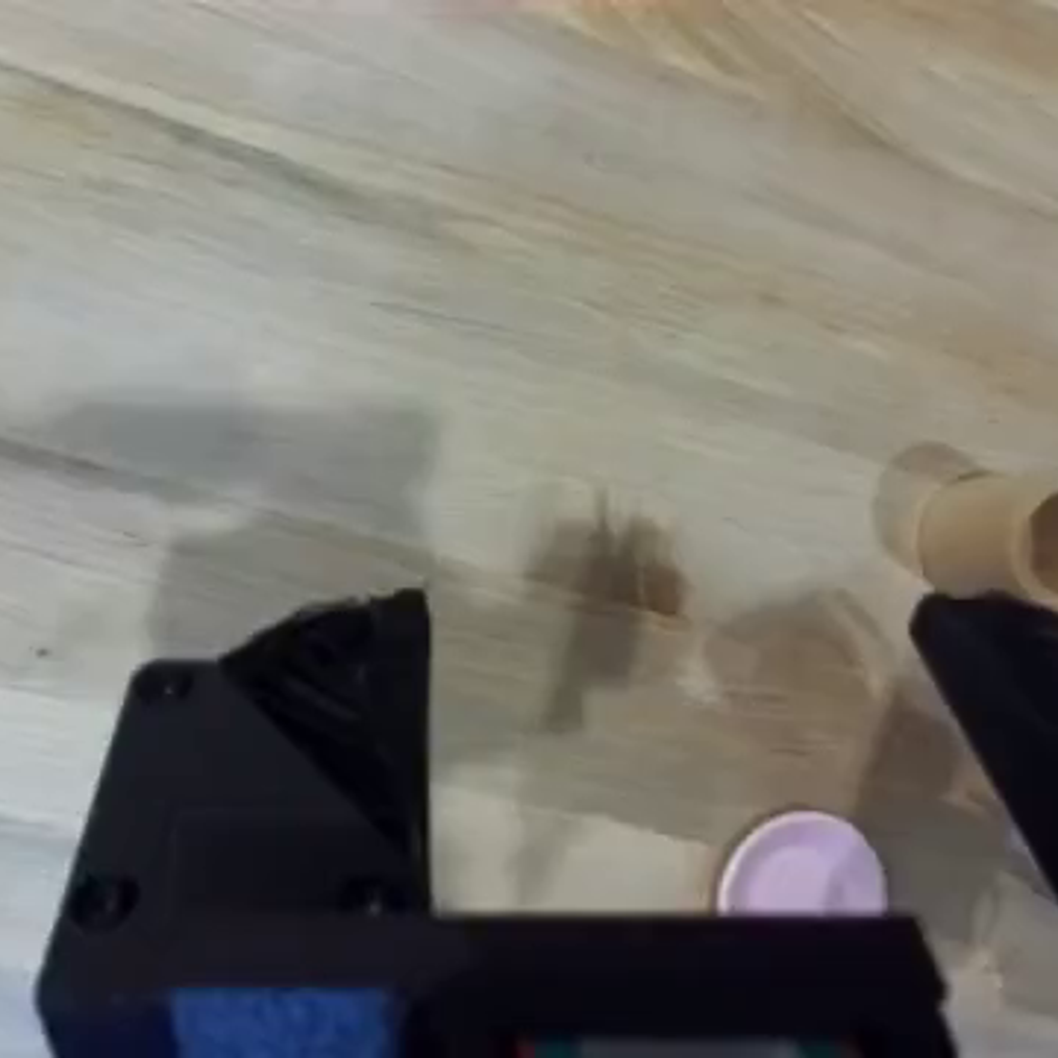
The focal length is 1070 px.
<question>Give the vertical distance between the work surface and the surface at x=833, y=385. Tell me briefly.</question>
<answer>The surface at x=833, y=385 is 0.0 cm above the work surface.</answer>
